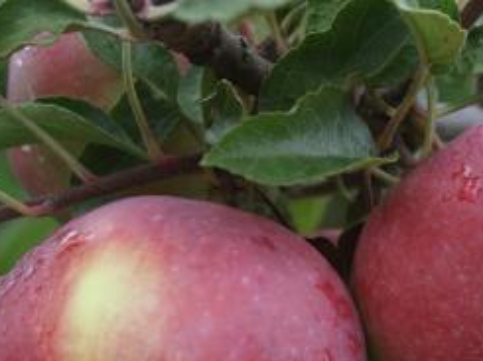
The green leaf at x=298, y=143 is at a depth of 0.445 meters.
